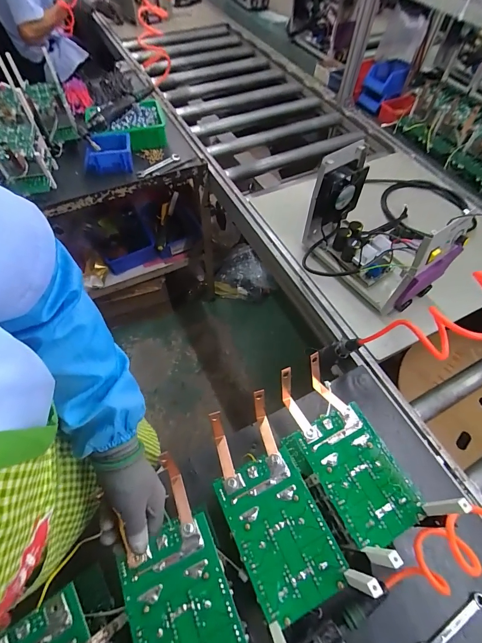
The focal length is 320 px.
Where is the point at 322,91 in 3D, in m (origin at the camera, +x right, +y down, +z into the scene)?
(0.343, -0.962, 1.343)

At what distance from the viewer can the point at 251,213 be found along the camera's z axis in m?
0.93

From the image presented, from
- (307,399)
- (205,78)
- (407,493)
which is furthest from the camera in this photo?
(205,78)

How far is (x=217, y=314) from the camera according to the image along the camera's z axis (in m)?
1.65

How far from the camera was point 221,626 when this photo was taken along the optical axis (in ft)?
1.16

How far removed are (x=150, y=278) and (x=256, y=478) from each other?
1045 millimetres

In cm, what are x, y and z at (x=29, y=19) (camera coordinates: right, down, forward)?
(-96.1, -137.1, 145.3)

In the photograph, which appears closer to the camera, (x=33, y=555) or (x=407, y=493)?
(x=33, y=555)

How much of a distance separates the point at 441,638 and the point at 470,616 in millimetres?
56

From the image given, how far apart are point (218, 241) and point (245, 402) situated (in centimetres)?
79.3

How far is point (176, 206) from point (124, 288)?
40.9cm

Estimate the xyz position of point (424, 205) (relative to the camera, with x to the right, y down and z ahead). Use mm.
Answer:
(524, -330, 914)

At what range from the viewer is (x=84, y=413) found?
0.36m

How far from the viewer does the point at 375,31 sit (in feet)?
4.61

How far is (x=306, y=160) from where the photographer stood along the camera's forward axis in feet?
3.80

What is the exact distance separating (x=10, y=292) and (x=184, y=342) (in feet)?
4.10

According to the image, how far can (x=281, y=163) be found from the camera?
111.2 cm

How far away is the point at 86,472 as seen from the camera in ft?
1.39

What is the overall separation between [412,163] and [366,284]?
23.14 inches

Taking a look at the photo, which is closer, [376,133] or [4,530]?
[4,530]

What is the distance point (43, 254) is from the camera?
0.29m

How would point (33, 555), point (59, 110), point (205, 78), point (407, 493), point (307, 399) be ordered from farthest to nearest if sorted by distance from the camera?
point (205, 78)
point (59, 110)
point (307, 399)
point (407, 493)
point (33, 555)

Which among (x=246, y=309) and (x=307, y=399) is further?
(x=246, y=309)
